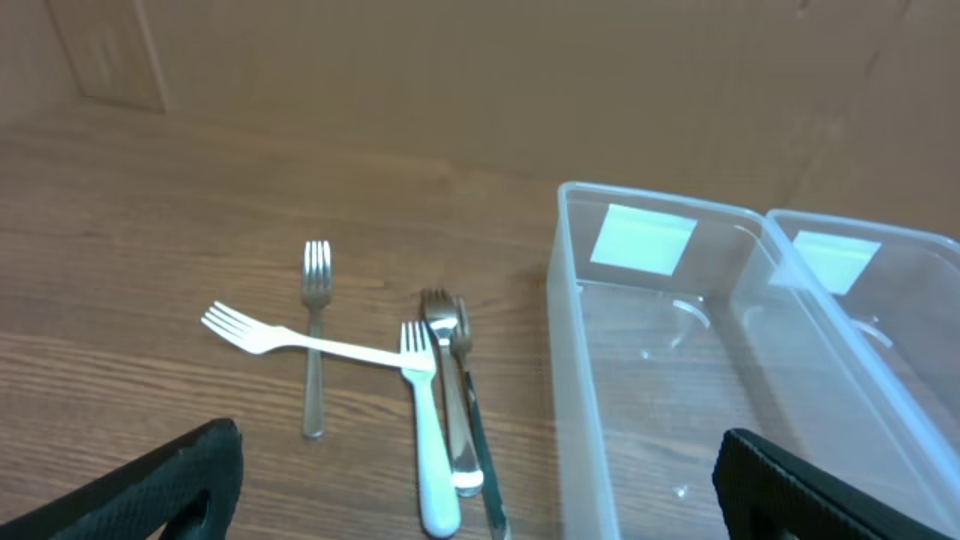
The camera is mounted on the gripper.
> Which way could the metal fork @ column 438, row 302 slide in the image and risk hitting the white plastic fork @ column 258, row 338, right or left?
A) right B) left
B
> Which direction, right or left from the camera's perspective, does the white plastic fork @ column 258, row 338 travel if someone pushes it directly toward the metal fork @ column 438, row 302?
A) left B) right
B
